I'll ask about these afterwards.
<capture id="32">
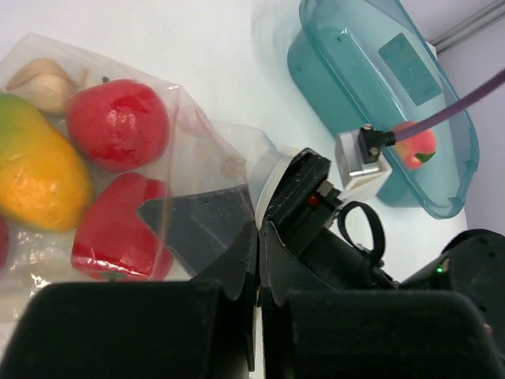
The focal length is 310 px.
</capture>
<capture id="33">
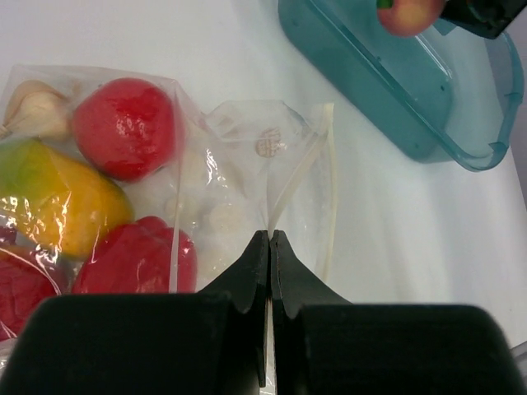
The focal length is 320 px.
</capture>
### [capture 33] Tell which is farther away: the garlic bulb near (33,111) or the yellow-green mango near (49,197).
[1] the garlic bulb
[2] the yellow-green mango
1

